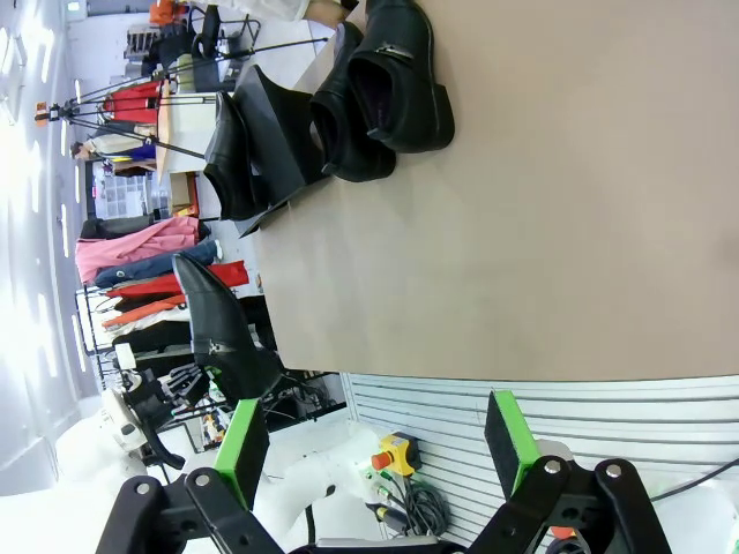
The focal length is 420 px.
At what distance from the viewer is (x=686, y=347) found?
0.946ft

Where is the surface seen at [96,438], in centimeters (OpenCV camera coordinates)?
(-43.0, 24.2, 53.1)

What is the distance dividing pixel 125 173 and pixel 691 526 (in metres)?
5.882

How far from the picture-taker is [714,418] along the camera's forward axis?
1.174 ft

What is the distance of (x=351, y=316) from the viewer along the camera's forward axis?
30.18 inches

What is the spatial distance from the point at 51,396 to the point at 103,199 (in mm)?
2830

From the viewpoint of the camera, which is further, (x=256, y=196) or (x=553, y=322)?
(x=256, y=196)

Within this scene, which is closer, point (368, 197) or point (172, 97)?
point (368, 197)

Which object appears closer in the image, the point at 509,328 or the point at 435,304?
the point at 509,328

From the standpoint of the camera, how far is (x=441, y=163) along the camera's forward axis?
50.5 centimetres

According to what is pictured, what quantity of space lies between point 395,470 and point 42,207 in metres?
5.203

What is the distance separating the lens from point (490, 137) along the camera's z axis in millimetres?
432

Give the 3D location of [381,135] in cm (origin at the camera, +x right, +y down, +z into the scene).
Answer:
(1.3, -16.1, 43.5)

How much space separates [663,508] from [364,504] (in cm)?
93.5

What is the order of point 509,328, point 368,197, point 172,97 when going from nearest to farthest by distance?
point 509,328, point 368,197, point 172,97

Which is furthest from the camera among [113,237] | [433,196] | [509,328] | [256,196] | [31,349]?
[31,349]

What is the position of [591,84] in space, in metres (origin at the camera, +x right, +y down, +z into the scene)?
(0.203, -0.183, 0.316)

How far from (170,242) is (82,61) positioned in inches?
187.50

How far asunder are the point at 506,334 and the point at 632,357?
15.8 cm

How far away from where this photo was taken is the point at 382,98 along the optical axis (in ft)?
1.487

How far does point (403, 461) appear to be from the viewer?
0.876m

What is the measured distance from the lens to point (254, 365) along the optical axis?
0.648 meters

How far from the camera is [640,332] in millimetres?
328
